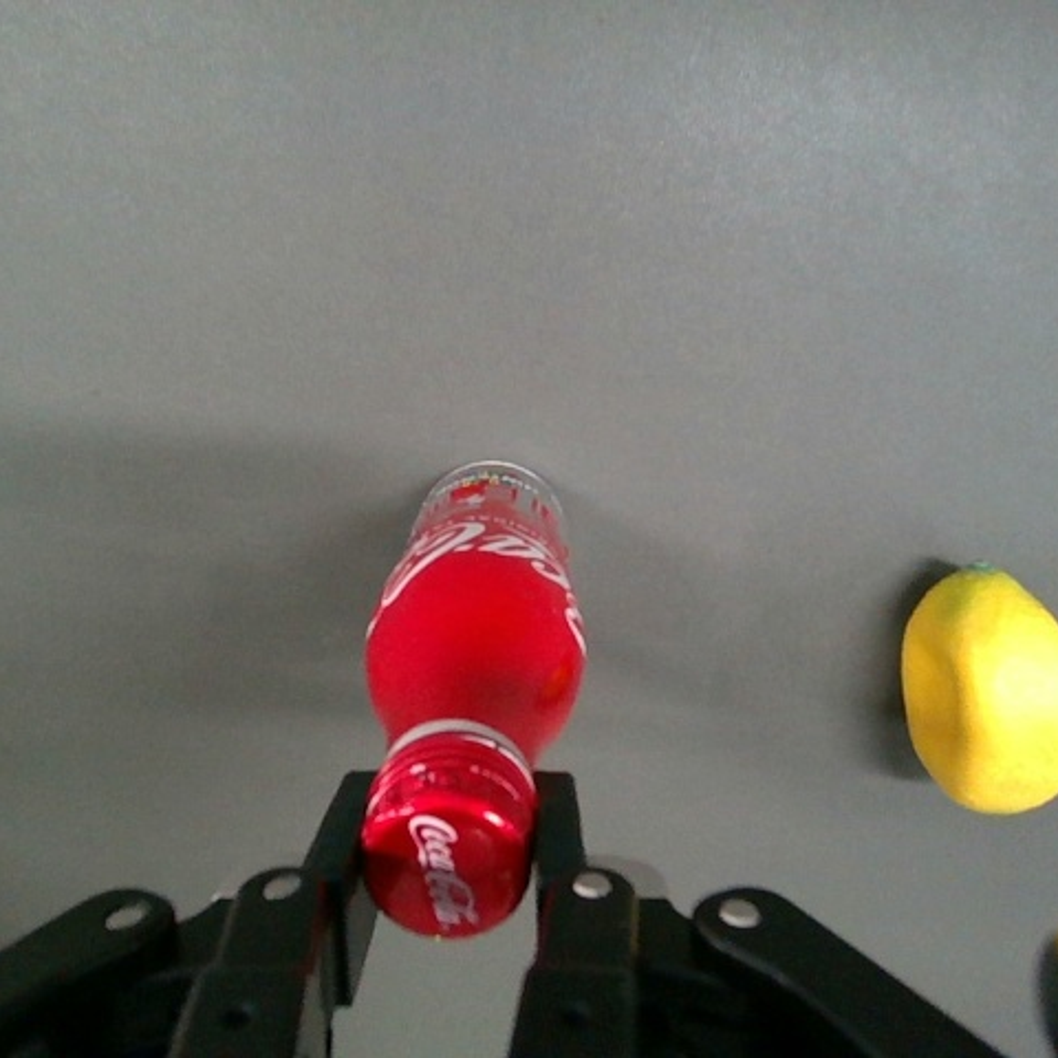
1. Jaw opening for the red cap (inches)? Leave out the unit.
0.9
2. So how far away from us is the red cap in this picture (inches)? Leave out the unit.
4.6
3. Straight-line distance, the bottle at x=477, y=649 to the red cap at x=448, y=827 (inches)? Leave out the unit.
1.9
